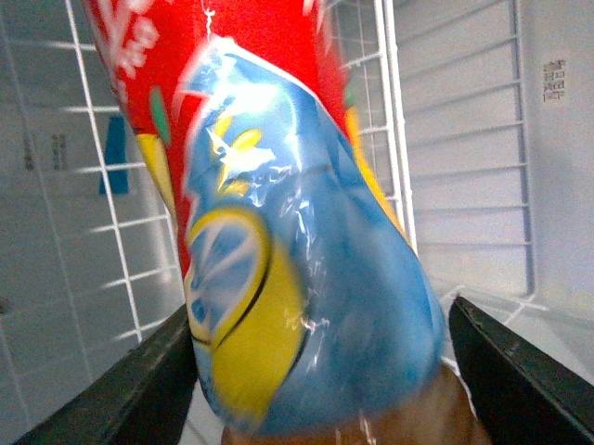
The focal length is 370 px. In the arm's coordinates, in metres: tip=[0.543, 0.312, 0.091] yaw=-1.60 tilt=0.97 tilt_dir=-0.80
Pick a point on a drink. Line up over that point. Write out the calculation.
Drink: pixel (278, 231)
Going straight down, the gripper lands at: (326, 309)
Offset right in the image ≈ -0.031 m
Offset up in the image ≈ 0.019 m
Image right, in the arm's axes = (cos(yaw), sin(yaw)) = (cos(-1.60), sin(-1.60)) = (-0.029, -1.000)
Image up, in the arm's axes = (-sin(yaw), cos(yaw)) = (1.000, -0.029)
Move = offset right × image right + offset up × image up = -0.031 × (-0.029, -1.000) + 0.019 × (1.000, -0.029) = (0.020, 0.030) m
New position = tip + move = (0.543, 0.312) + (0.020, 0.030) = (0.563, 0.342) m
Length of the move = √(0.020² + 0.030²) = 0.036 m
Lined up before the move (within 0.02 m)? 0.036 ≥ 0.02, so no
